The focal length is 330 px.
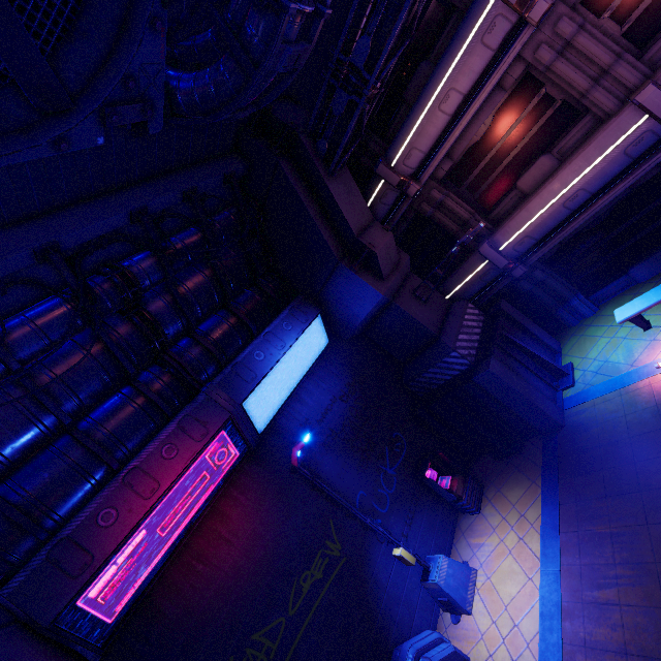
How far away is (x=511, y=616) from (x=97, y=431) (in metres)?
10.1

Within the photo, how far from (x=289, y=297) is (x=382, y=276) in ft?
11.8

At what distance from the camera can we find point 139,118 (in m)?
5.06

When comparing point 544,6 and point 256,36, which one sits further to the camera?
point 544,6

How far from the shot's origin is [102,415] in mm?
7496

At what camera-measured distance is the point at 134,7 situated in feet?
14.1

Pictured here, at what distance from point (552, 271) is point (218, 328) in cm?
1170

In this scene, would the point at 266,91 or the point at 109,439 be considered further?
the point at 266,91

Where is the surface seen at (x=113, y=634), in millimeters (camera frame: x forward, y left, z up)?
(6363, 4186, -5856)

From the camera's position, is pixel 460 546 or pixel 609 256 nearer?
pixel 460 546

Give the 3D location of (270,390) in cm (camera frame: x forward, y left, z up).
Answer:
(995, 182, -182)

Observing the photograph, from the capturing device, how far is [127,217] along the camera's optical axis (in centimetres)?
712

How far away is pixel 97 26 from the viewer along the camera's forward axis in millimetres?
4297

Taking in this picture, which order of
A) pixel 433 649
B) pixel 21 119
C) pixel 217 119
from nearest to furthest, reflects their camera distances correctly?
pixel 21 119, pixel 217 119, pixel 433 649

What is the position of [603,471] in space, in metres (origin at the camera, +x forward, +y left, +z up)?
(7.82, -6.46, -3.34)

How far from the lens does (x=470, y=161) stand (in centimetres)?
1134

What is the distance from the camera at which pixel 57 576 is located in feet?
19.0

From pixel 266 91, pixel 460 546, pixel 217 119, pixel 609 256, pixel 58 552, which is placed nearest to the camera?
pixel 217 119

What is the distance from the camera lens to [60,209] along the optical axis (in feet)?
20.8

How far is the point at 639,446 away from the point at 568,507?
6.98 feet

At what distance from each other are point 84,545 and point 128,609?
5.85 feet

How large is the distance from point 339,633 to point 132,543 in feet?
17.4

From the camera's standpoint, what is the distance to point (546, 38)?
8570mm
